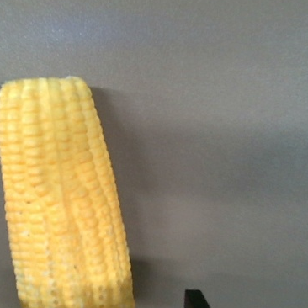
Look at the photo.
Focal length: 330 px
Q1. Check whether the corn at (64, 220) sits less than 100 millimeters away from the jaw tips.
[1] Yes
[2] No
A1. [1] Yes

